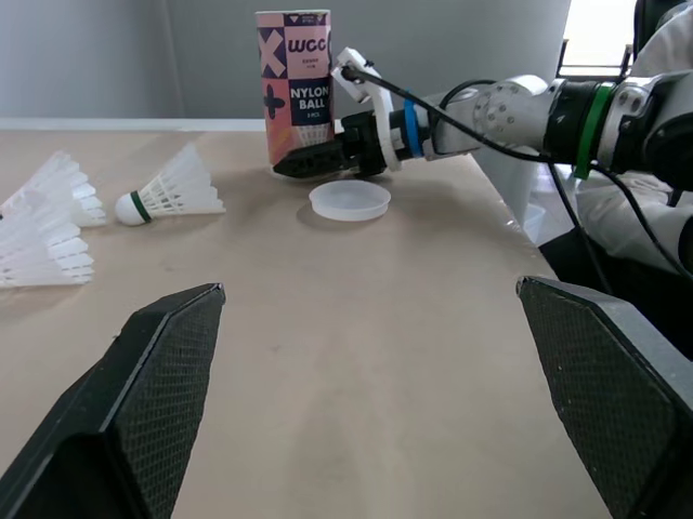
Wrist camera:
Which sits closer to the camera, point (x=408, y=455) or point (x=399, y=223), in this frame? point (x=408, y=455)
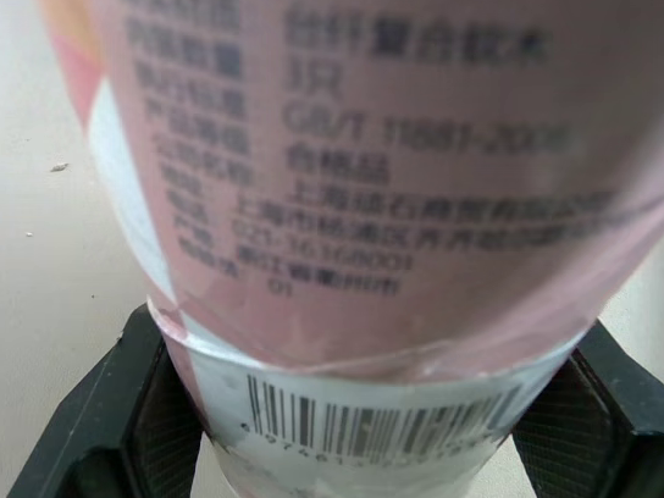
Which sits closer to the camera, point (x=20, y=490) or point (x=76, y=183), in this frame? point (x=20, y=490)
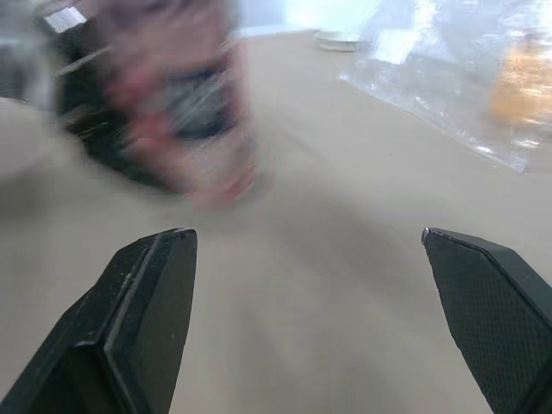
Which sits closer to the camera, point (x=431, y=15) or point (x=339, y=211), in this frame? point (x=339, y=211)
